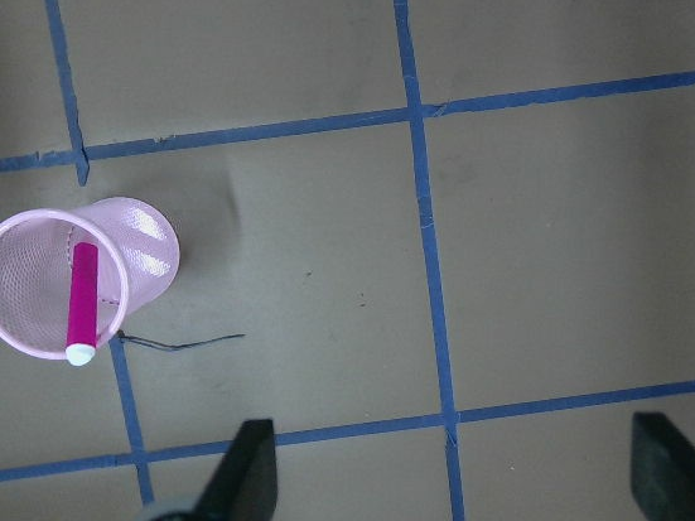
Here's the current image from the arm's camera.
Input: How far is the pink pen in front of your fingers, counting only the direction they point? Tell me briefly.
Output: Close to 18.4 cm.
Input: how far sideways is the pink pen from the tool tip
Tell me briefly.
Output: Best guess: 20.4 cm to the left.
